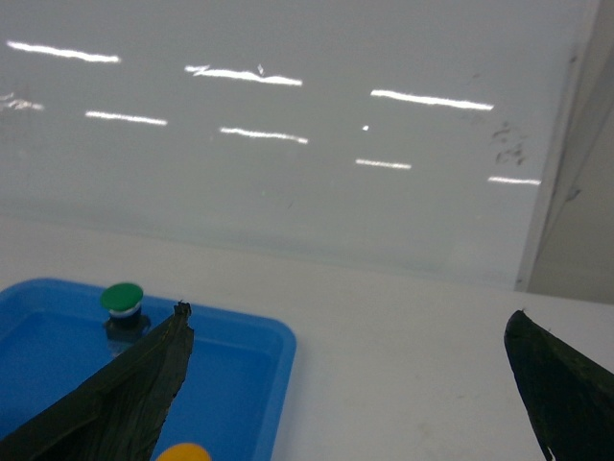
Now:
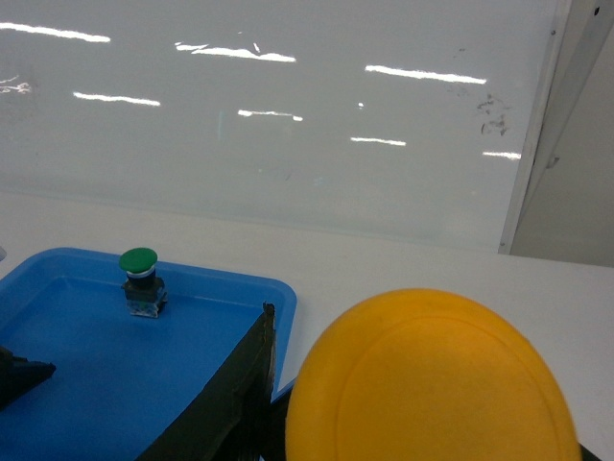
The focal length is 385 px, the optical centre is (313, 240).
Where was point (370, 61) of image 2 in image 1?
[379, 86]
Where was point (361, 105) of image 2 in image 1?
[367, 128]
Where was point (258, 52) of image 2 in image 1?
[263, 75]
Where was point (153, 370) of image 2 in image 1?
hidden
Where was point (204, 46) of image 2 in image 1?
[207, 68]
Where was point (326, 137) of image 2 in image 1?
[332, 163]
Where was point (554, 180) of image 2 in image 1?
[574, 213]
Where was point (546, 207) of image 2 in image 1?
[565, 242]
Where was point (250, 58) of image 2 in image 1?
[255, 80]
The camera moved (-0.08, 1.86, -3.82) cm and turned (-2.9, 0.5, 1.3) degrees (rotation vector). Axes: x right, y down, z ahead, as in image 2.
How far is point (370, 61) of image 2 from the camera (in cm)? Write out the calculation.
Same point in image 1: (379, 86)
Lens distortion: small
With the camera's turn undone = (379, 86) rotated by (2.9, -0.5, -1.3) degrees = (373, 62)
Parallax in x = 373 - 370 = 3 px, too small to triangulate
Depth ~ 57.1 cm
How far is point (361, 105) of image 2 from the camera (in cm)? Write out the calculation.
Same point in image 1: (367, 128)
Lens distortion: small
With the camera's turn undone = (367, 128) rotated by (2.9, -0.5, -1.3) degrees = (362, 105)
Parallax in x = 362 - 361 = 1 px, too small to triangulate
Depth ~ 58.9 cm
